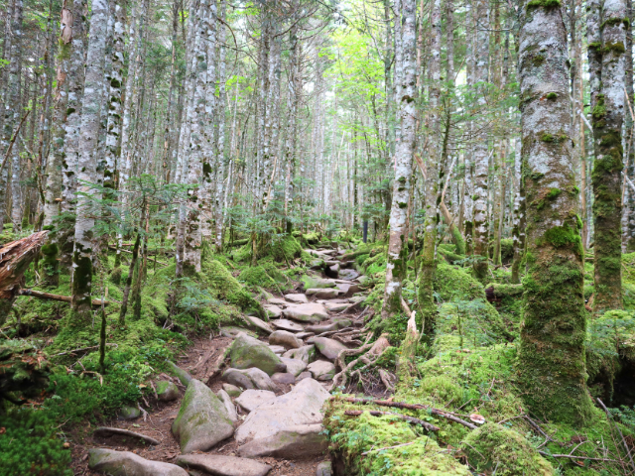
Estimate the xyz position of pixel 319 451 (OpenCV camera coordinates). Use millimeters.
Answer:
(30, 2396, 3803)

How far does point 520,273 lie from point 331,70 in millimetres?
18616

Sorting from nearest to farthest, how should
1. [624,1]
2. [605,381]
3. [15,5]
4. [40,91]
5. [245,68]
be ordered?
[605,381] → [624,1] → [15,5] → [40,91] → [245,68]

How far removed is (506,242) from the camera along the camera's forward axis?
15038mm

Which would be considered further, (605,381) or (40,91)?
(40,91)

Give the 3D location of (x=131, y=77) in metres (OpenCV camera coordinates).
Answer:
(-6.95, -6.00, 12.80)

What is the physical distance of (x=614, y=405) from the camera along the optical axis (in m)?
3.73

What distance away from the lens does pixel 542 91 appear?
3.26m

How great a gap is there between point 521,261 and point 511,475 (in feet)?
25.7

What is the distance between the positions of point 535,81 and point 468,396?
10.2ft

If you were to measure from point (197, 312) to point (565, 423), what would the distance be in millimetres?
6313

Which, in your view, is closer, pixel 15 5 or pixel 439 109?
pixel 439 109

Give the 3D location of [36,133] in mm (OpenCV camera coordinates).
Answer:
(-18103, -6744, 22136)

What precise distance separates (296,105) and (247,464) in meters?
16.6

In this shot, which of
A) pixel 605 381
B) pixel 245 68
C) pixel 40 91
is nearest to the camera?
pixel 605 381

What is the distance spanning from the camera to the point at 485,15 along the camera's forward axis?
12.0 metres

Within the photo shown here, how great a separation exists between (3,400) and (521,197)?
9.70m

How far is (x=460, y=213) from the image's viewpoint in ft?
57.5

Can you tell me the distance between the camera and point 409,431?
2615 mm

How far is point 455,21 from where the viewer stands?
13.7 meters

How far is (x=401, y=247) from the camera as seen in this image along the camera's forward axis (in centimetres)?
632

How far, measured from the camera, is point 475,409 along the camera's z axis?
3018 mm

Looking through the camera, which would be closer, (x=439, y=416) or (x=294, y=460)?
(x=439, y=416)
